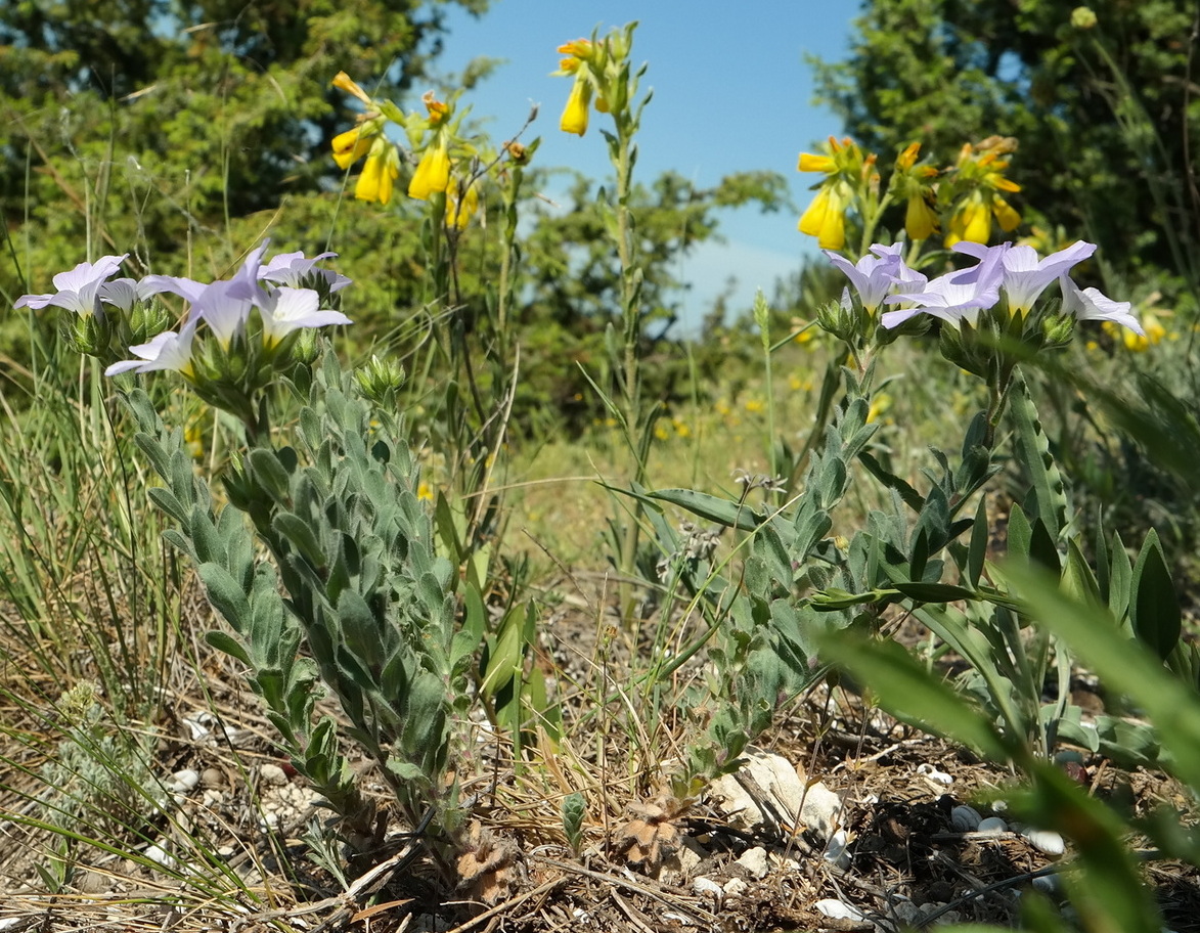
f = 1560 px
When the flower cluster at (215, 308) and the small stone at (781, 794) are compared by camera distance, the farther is the small stone.
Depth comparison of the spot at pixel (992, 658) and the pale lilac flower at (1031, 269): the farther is the spot at pixel (992, 658).
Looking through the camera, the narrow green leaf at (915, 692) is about 243 mm away.
